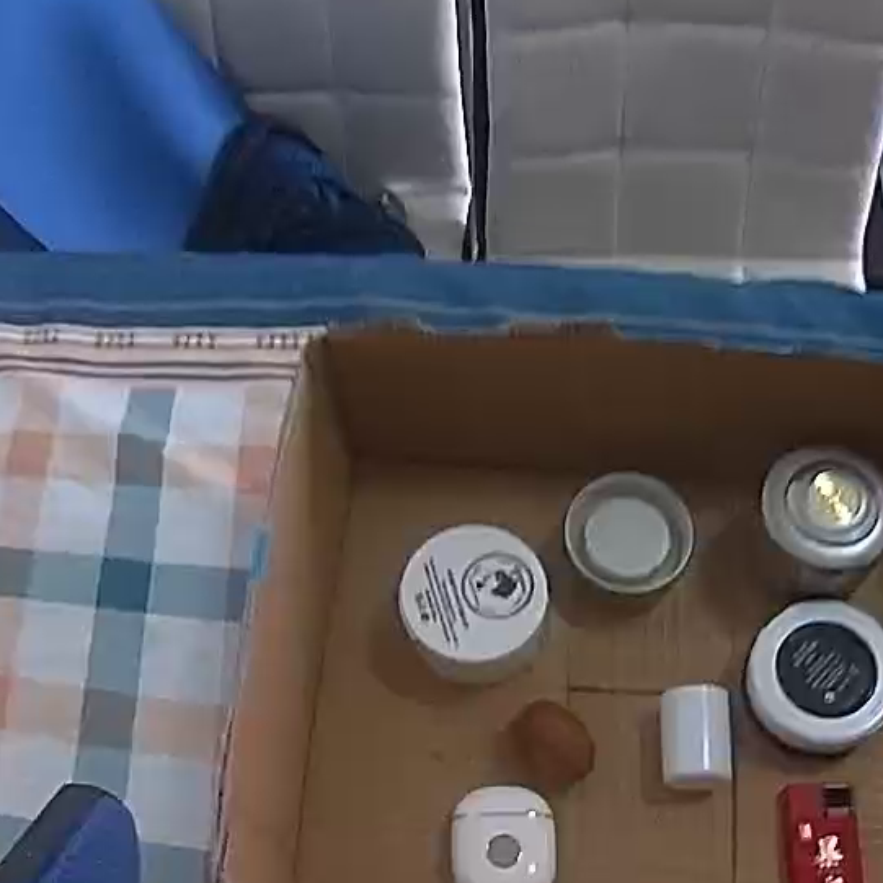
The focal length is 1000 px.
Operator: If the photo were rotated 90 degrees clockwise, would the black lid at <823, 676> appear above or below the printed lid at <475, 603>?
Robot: below
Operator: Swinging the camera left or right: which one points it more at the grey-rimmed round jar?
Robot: right
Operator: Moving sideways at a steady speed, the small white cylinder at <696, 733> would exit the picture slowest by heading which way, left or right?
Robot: left
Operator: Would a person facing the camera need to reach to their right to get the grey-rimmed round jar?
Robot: no
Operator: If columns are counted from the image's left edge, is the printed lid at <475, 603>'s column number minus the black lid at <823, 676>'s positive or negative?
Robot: negative
